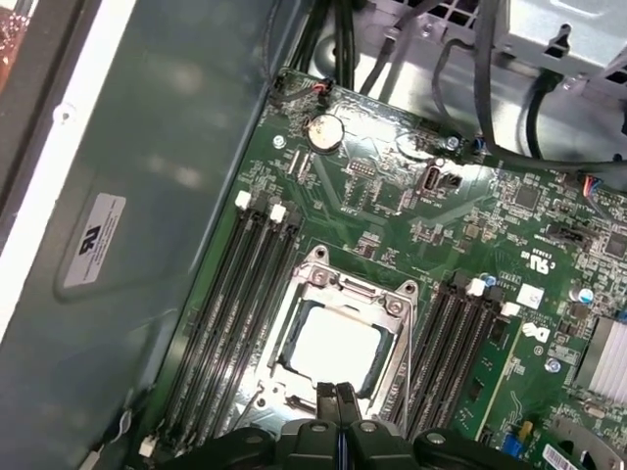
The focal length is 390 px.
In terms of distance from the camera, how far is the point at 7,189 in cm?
7.9

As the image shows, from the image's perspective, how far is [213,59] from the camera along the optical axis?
0.149 meters

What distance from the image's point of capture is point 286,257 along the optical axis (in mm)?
224

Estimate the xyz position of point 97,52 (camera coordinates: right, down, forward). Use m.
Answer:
(-0.045, -0.039, 0.080)

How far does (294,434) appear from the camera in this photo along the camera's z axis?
106 mm

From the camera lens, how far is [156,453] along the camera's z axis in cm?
21.1

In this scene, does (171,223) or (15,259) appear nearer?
(15,259)

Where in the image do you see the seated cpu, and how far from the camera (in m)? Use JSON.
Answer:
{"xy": [334, 349], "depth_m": 0.217}

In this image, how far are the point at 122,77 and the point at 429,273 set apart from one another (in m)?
0.182

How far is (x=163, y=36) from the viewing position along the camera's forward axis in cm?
11.0

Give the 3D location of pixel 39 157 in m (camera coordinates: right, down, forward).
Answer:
(-0.057, -0.017, 0.079)

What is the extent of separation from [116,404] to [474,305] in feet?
0.653

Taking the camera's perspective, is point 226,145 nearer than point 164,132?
No

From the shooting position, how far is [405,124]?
0.227 metres

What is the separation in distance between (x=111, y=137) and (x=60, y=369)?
0.081 meters

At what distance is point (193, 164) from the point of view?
0.170 metres

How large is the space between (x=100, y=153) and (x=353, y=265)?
15.2 centimetres

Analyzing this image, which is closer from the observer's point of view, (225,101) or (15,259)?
(15,259)
